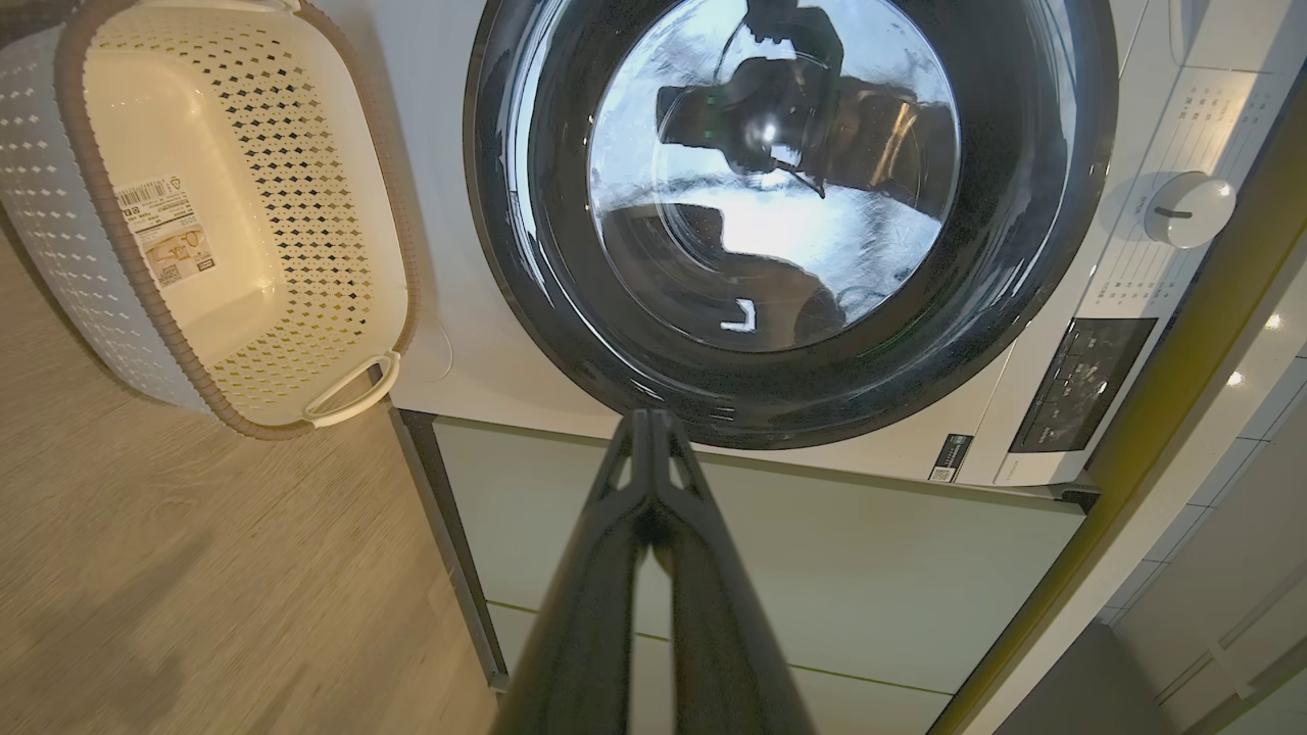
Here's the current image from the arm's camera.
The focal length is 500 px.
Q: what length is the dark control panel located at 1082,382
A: 140 mm
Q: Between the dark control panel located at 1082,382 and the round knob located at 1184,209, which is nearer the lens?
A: The round knob
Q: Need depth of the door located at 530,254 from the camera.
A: 448 mm
